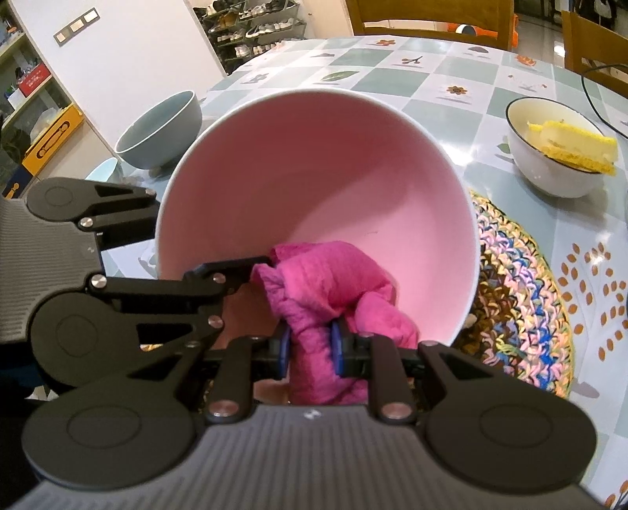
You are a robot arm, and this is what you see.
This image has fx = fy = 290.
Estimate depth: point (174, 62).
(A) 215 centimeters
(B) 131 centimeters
B
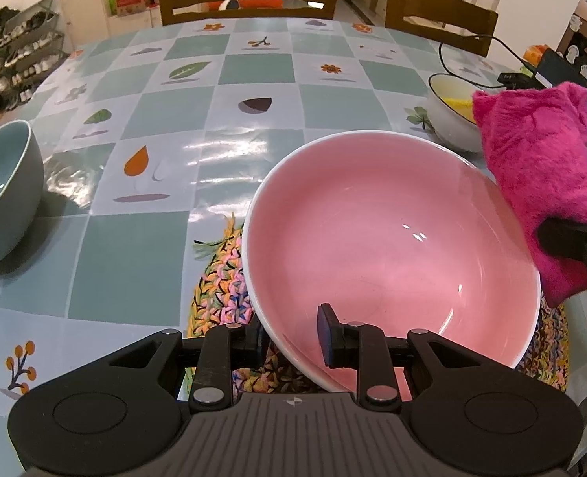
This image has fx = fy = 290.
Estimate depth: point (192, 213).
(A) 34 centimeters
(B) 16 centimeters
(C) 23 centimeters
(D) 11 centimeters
C
